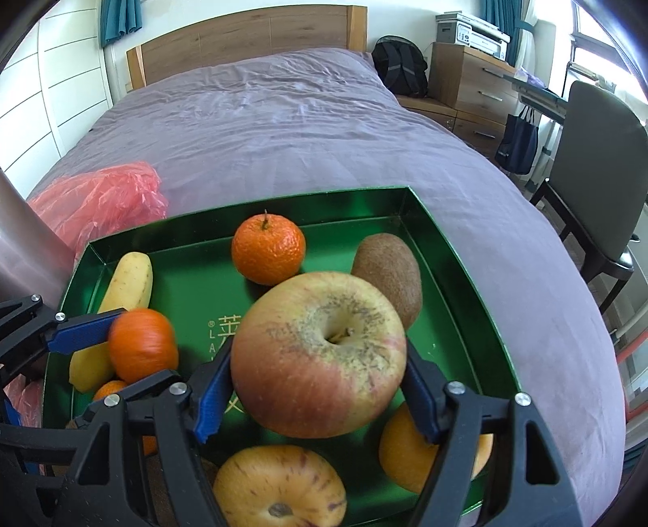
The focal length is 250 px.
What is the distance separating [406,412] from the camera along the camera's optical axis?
3.42 inches

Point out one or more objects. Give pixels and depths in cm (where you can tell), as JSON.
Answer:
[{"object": "bed", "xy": [284, 122], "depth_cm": 38.3}, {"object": "chair", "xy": [599, 170]}, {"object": "orange-yellow fruit", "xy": [405, 450], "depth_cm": 7.4}, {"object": "big apple", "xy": [320, 353], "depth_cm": 7.6}, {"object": "headboard", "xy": [243, 41]}, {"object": "red plastic bag", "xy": [101, 199]}]

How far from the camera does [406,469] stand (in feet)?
0.229

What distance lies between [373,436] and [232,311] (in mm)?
112

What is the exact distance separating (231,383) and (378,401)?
0.059 meters

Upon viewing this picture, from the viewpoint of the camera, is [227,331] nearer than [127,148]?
Yes

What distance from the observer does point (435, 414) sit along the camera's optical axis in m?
0.065

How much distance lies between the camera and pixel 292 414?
0.071 meters

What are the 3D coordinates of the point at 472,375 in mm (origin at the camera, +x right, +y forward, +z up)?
(94, 119, -62)

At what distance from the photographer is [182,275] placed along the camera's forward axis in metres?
0.171

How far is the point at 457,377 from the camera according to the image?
4.70 inches

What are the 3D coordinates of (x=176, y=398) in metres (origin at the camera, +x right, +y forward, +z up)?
(-0.047, 0.067, -0.042)

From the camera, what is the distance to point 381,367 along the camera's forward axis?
77 mm

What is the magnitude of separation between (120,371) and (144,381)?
0.88 inches

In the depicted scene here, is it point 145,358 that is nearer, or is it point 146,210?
point 145,358

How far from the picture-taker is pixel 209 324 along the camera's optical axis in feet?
0.482

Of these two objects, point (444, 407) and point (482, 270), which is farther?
point (482, 270)

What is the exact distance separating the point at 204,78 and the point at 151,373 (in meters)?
1.323
